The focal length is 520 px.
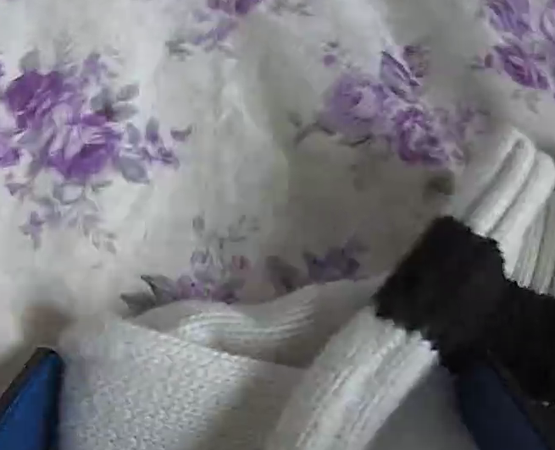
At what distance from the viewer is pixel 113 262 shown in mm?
116

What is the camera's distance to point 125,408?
8.7 cm

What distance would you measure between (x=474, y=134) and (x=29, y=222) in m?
0.12

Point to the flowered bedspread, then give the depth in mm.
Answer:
[65, 119], 129 mm

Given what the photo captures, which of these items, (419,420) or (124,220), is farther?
(124,220)

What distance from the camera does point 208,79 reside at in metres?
0.15

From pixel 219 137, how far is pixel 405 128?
52 mm

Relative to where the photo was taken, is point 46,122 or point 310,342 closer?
point 310,342

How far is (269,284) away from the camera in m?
0.12

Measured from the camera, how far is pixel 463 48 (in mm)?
153

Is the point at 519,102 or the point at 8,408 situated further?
the point at 519,102

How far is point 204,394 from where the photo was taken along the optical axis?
0.292 feet

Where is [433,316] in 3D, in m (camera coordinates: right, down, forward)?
(0.029, 0.017, 0.092)

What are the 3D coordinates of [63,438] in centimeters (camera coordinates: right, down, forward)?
(-4.1, 4.1, 8.8)

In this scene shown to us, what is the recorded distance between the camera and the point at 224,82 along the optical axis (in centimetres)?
14.7

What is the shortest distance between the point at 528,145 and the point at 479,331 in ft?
0.15

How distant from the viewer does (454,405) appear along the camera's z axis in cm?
9.7

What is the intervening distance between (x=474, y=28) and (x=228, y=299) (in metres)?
0.12
